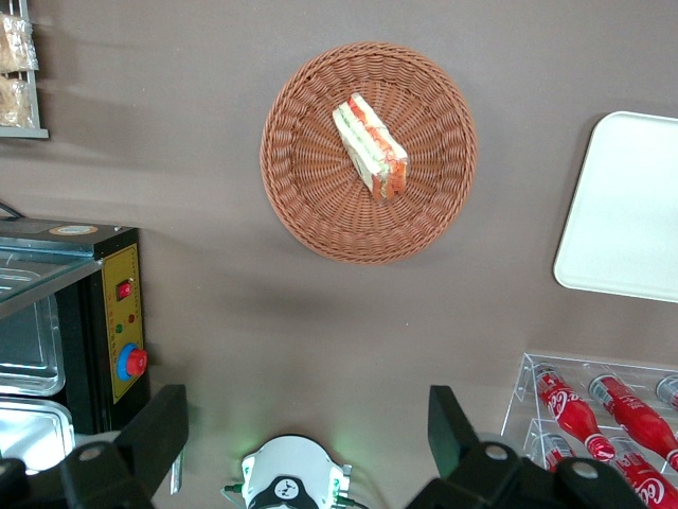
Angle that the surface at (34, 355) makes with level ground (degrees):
3 deg
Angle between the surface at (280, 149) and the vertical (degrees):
34 deg
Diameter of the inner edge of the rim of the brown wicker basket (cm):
27 cm
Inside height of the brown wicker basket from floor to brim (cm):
5 cm
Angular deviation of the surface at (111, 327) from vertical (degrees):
2 deg
